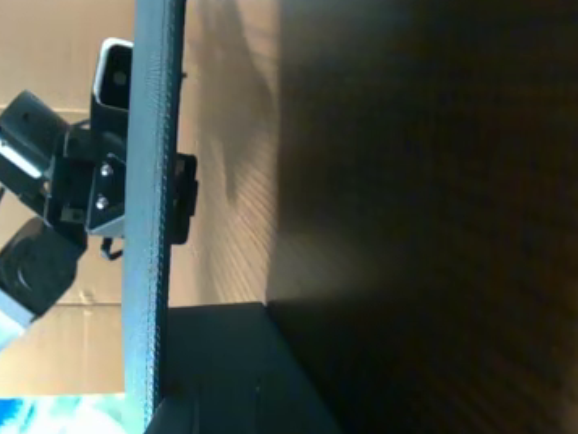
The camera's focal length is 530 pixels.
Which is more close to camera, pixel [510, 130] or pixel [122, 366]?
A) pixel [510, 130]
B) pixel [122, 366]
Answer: A) pixel [510, 130]
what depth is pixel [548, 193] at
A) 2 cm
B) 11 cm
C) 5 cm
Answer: B) 11 cm
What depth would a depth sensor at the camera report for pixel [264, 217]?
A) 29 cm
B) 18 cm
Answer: A) 29 cm
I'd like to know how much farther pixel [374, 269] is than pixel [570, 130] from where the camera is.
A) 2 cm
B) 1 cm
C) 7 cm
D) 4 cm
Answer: C) 7 cm
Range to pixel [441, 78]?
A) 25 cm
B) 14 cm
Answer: B) 14 cm
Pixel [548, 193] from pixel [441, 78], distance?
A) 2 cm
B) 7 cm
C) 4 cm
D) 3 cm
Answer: C) 4 cm
